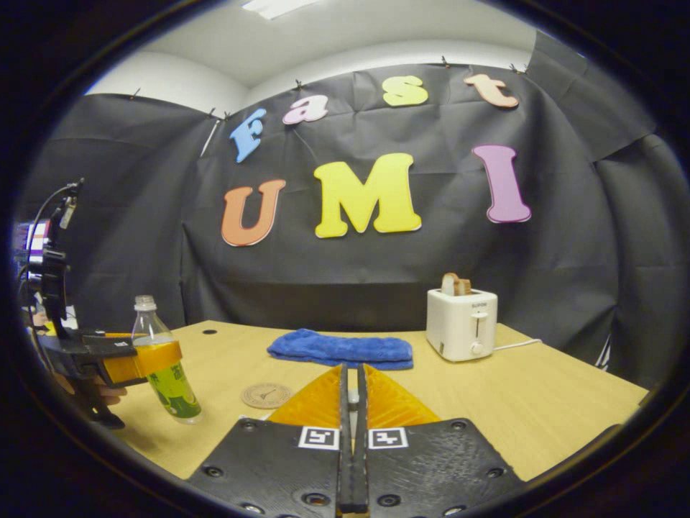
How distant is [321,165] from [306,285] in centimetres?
51.4

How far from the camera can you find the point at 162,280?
2.792ft

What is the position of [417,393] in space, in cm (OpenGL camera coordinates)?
(11.9, -25.7, -31.2)

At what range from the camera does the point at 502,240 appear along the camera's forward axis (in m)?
0.573

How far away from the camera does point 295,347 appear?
520 mm

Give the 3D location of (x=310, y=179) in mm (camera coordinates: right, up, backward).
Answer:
(-134, 347, -836)

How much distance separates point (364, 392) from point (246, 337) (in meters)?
0.677

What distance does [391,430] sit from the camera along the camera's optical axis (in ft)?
0.209

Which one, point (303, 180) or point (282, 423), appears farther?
point (303, 180)

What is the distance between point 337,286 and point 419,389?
1.507ft

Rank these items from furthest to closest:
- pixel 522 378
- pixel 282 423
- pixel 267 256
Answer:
pixel 267 256
pixel 522 378
pixel 282 423

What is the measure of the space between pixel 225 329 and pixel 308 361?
438 mm

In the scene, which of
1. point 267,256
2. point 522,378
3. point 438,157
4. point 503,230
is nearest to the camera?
point 522,378

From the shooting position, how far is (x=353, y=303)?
0.719 m

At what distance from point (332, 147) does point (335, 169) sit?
0.131m

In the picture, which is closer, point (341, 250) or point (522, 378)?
point (522, 378)

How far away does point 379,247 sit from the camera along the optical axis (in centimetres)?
71.4

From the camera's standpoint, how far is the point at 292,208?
2.743 ft

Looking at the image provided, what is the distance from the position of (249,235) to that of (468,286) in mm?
801

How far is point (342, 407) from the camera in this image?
8.7 cm

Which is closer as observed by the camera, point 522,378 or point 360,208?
point 522,378

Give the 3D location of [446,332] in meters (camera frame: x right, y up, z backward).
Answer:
(0.213, -0.174, -0.429)

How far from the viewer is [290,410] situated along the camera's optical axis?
0.273ft
